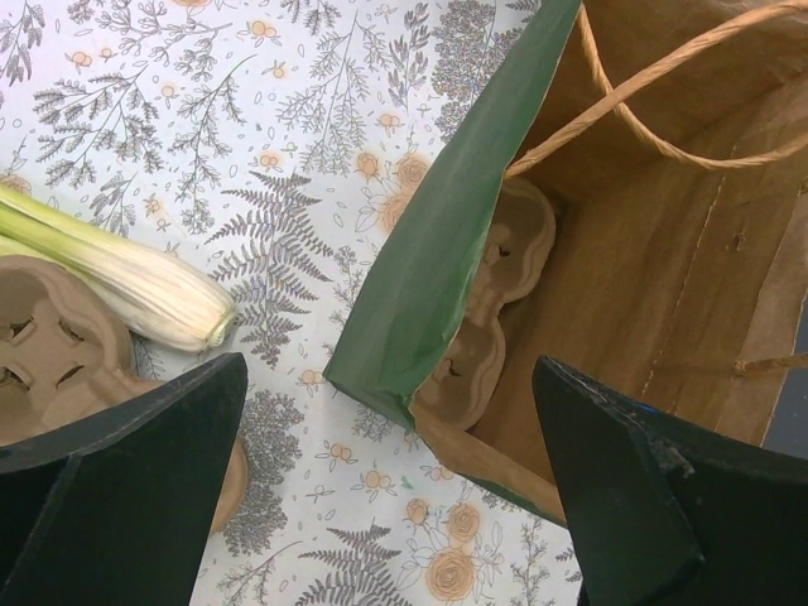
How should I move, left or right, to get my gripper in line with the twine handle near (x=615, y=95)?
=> right
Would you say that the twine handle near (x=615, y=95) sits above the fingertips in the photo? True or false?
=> True
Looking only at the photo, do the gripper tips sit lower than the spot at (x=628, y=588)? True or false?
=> False
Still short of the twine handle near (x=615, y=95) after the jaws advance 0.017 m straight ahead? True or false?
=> True
